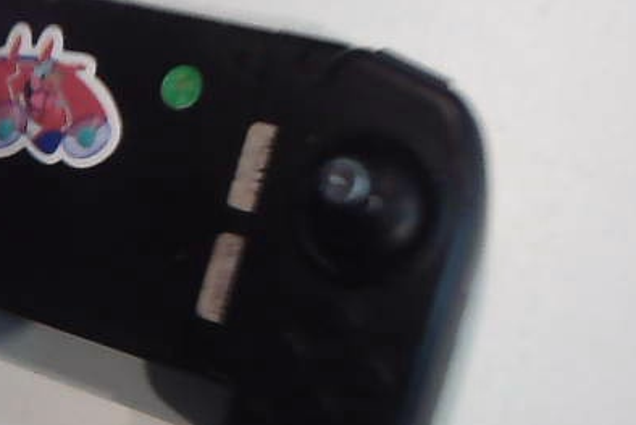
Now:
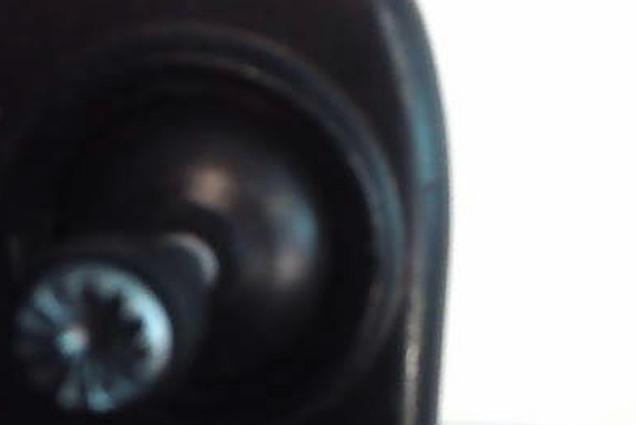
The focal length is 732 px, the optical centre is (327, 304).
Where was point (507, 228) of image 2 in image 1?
[596, 234]
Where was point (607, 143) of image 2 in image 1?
out of view
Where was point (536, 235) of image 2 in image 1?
[612, 241]
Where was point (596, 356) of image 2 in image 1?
out of view
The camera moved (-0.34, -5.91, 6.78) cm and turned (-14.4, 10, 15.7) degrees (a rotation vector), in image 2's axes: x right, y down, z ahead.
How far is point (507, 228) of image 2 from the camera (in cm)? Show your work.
Same point in image 1: (596, 234)
Lens distortion: small
Without the rotation = (596, 234) rotated by (14.4, -10, -15.7) degrees = (418, -7)
Shift in y = -7 − 228 = -235 px
Pixels from centre = -7 − 304 = -311 px
Depth = (focal length × move down − pixels from centre × move ahead) / shift = (732 × (-5.91) − (-311) × 6.78) / (-235) = (-4326.12 − (-2108.58)) / (-235) = -2217.54 / (-235) = 9.4 cm
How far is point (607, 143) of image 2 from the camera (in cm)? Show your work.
Same point in image 1: out of view, so can't triangulate
Depth ≈ 9.0 cm
